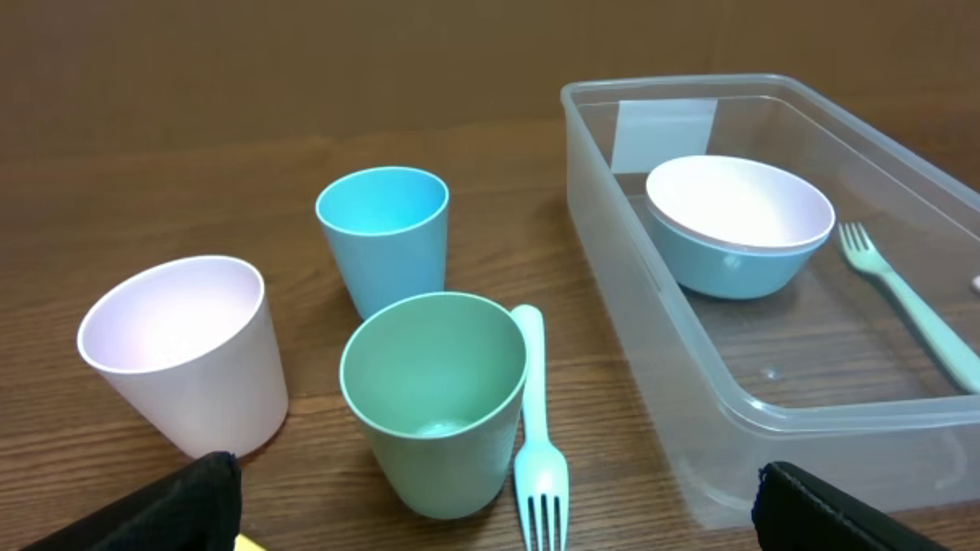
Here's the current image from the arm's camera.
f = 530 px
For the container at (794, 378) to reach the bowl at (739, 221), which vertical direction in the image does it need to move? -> up
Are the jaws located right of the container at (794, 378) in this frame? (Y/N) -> N
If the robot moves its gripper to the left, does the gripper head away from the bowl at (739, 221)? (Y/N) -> Y
